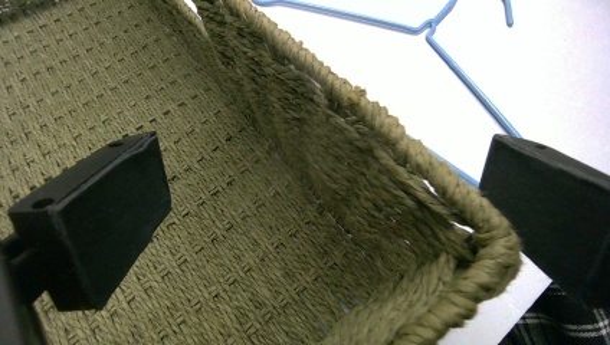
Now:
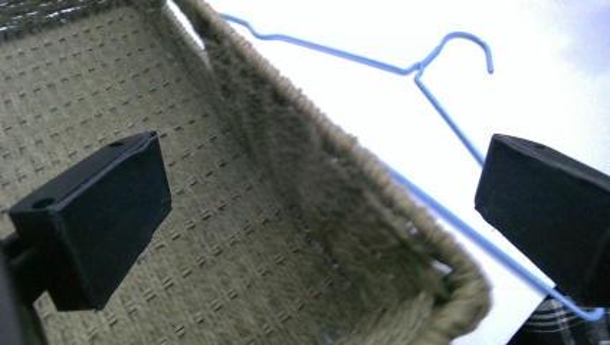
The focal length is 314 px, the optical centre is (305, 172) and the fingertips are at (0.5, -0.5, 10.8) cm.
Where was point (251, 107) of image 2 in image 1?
[251, 71]
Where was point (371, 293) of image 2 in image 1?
[388, 261]
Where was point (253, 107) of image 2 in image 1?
[254, 71]
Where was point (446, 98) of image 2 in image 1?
[461, 55]
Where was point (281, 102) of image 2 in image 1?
[281, 61]
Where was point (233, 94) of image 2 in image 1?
[233, 60]
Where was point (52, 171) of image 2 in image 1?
[59, 155]
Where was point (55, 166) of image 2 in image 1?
[61, 149]
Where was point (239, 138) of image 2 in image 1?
[244, 110]
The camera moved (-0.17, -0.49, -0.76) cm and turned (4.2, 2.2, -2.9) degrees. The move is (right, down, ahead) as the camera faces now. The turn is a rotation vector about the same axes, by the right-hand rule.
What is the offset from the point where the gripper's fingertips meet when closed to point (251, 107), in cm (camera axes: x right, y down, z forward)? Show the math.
In image 1: (251, 71)
Lens distortion: small
Without the rotation = (251, 71) rotated by (-4.2, -2.2, 2.9) degrees = (244, 92)
Shift in y = 92 − 107 = -15 px
Pixels from centre = 92 − 172 = -80 px
Depth = (focal length × move down − pixels from centre × move ahead) / shift = (314 × (-0.49) − (-80) × (-0.76)) / (-15) = (-153.86 − 60.8) / (-15) = -214.66 / (-15) = 14.3 cm
Right of the camera = (x − centre x) × depth / focal length = (251 − 305) × 14.3 / 314 = -2.5 cm
Down from the camera = (y − centre y) × depth / focal length = (107 − 172) × 14.3 / 314 = -3.0 cm
From the fingertips = (right, down, depth) − fingertips = (-2.5, -3.0, 14.3) − (0.5, -0.5, 10.8) = (-3.0, -2.5, 3.5) cm
Would the fingertips close on that exact spot? no
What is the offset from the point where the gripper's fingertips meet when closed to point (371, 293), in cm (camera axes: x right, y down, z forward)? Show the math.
In image 1: (388, 261)
Lens distortion: small
Without the rotation = (388, 261) rotated by (-4.2, -2.2, 2.9) degrees = (372, 289)
Shift in y = 289 − 293 = -4 px, too small to triangulate
Depth ≈ 16.4 cm
Right of the camera = (x − centre x) × depth / focal length = (371 − 305) × 16.4 / 314 = 3.4 cm
Down from the camera = (y − centre y) × depth / focal length = (293 − 172) × 16.4 / 314 = 6.3 cm
From the fingertips = (right, down, depth) − fingertips = (3.4, 6.3, 16.4) − (0.5, -0.5, 10.8) = (2.9, 6.8, 5.6) cm
Would the fingertips close on that exact spot? no
